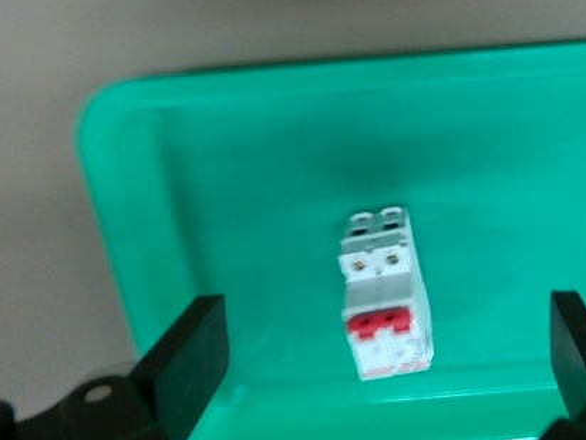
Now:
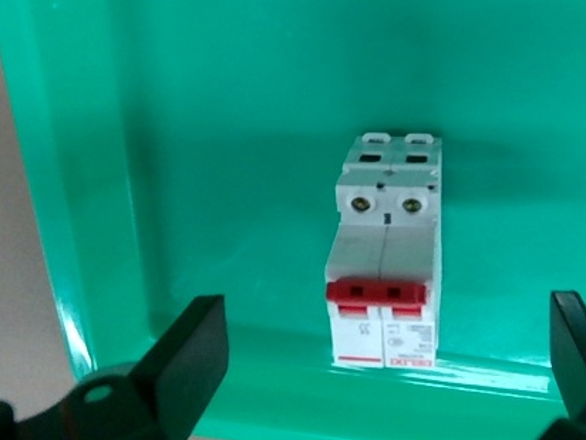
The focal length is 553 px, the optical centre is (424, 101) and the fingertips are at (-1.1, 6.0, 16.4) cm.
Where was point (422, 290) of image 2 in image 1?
[408, 312]
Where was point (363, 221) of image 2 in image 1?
[361, 276]
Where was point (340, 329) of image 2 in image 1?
[359, 354]
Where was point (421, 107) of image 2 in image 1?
[390, 189]
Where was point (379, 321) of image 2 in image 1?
[383, 341]
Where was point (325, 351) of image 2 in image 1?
[355, 383]
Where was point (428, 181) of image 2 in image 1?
[400, 240]
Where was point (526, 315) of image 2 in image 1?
[500, 323]
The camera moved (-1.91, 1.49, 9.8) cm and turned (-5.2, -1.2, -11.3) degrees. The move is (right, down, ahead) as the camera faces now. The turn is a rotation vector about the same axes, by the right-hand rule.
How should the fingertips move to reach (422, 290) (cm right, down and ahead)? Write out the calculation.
In image 1: (408, 312)
Lens distortion: small
Corrected for the turn = (408, 312) rotated by (5.2, 1.2, 11.3) degrees = (385, 251)
Disparity in y = 251 - 290 = -39 px
Pixels from centre = 251 - 101 = 150 px
Depth = (focal length · move down - pixels from centre · move ahead) / disparity = (553 · 1.49 - 150 · 9.8) / (-39) = (823.97 - 1470) / (-39) = -646.03 / (-39) = 16.6 cm
Right of the camera = (x - centre x) · depth / focal length = (422 - 424) · 16.6 / 553 = -0.1 cm
Down from the camera = (y - centre y) · depth / focal length = (290 - 101) · 16.6 / 553 = 5.7 cm
Offset = (right, down, depth) - fingertips = (-0.1, 5.7, 16.6) - (-1.1, 6.0, 16.4) = (1.0, -0.3, 0.2) cm
Between the fingers? yes
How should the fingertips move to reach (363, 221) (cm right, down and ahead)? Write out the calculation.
In image 1: (361, 276)
Lens distortion: small
Corrected for the turn = (361, 276) rotated by (5.2, 1.2, 11.3) degrees = (347, 208)
Disparity in x = 347 - 363 = -16 px
Pixels from centre = 347 - 424 = -77 px
Depth = (focal length · move right - pixels from centre · move ahead) / disparity = (553 · (-1.91) - (-77) · 9.8) / (-16) = (-1056.23 - (-754.6)) / (-16) = -301.63 / (-16) = 18.9 cm
Right of the camera = (x - centre x) · depth / focal length = (363 - 424) · 18.9 / 553 = -2.1 cm
Down from the camera = (y - centre y) · depth / focal length = (221 - 101) · 18.9 / 553 = 4.1 cm
Offset = (right, down, depth) - fingertips = (-2.1, 4.1, 18.9) - (-1.1, 6.0, 16.4) = (-1.0, -1.9, 2.5) cm
Between the fingers? no
